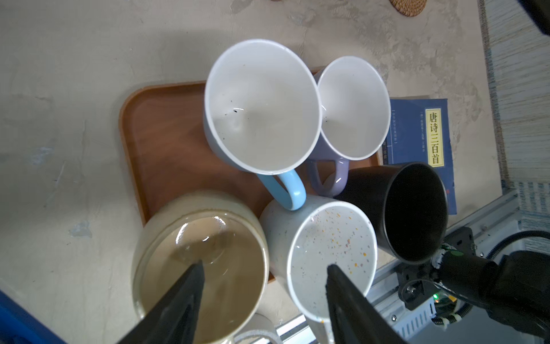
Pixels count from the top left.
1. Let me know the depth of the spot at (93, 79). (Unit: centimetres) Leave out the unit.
18.2
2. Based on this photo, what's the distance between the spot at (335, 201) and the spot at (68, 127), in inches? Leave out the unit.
9.6
